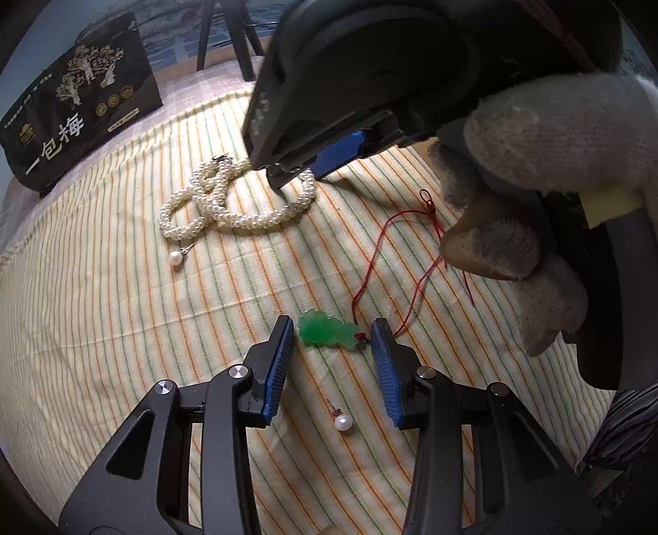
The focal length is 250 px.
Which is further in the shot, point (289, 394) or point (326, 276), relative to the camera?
point (326, 276)

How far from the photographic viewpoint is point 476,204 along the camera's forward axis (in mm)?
65

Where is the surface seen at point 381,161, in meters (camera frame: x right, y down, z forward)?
(0.038, -0.073, 0.177)

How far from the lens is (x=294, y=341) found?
12.0 cm

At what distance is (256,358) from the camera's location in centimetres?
8.8

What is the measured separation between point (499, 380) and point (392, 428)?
72 millimetres

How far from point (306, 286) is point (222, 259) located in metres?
0.05

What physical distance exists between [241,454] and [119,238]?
0.569 ft

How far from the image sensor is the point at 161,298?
124mm

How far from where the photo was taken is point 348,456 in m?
0.10

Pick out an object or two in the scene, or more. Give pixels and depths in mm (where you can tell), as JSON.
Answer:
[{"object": "red cord", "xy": [373, 260]}, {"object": "green jade pendant", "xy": [328, 331], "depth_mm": 121}, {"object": "necklace", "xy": [205, 205]}]

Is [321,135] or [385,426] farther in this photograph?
[385,426]

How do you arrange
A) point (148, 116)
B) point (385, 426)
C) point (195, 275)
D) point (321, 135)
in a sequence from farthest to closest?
point (148, 116) → point (195, 275) → point (385, 426) → point (321, 135)

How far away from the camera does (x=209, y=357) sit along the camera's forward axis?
11.3 cm

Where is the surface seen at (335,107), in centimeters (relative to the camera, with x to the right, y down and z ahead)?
(0.2, -4.0, 5.8)

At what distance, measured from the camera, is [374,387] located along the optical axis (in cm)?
11.3

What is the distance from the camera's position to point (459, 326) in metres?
0.13

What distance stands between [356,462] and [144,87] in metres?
0.40
